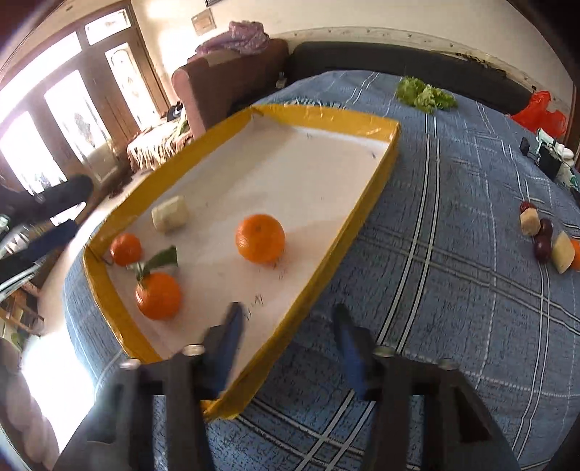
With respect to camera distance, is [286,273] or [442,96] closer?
[286,273]

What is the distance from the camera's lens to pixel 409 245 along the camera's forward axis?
15.5cm

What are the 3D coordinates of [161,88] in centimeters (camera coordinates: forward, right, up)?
(213.3, -177.3, 227.4)

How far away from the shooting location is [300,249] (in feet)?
0.549

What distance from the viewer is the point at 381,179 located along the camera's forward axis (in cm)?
17.1

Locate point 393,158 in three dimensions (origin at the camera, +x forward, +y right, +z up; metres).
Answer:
(0.195, 0.109, 0.094)

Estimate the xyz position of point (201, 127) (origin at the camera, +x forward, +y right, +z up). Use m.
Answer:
(1.144, -0.525, 0.750)

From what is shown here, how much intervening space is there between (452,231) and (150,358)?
0.255 m

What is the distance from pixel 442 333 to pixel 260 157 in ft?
0.851

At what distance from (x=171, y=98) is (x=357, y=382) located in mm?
3555

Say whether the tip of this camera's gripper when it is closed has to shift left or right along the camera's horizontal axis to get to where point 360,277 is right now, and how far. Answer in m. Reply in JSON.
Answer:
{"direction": "right", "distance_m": 0.050}

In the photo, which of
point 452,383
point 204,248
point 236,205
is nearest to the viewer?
point 452,383

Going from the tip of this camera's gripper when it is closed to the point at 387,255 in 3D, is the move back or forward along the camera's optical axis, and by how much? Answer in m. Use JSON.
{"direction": "forward", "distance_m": 0.025}

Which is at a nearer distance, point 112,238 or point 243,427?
point 243,427

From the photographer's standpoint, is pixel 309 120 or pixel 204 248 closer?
pixel 204 248

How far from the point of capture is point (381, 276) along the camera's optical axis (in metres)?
0.146

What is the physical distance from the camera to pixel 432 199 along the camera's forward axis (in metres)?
0.177

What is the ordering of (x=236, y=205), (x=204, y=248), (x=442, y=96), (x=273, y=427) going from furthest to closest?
(x=442, y=96) > (x=236, y=205) > (x=204, y=248) > (x=273, y=427)

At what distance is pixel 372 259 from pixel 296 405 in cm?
11.3

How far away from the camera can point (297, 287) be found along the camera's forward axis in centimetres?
14.9

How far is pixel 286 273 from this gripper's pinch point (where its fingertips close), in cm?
3.4

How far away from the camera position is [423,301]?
12.9 centimetres

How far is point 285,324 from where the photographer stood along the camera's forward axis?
106mm

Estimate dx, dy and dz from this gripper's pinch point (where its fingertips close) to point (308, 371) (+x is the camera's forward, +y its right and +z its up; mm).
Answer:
(-11, 12, -36)

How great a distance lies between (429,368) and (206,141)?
31.1 centimetres

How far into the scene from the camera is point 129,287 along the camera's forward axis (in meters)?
0.168

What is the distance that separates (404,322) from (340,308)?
0.172ft
